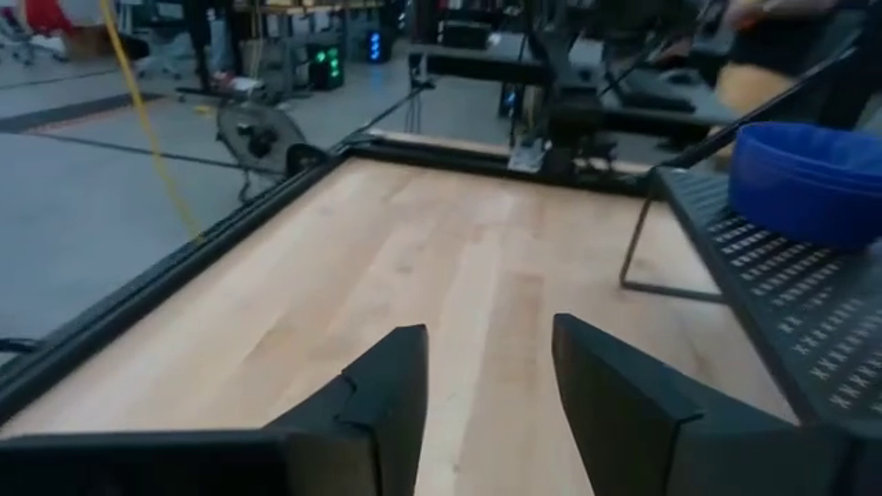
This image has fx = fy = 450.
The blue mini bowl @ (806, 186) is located 0.298m from the end effector's fingertips.
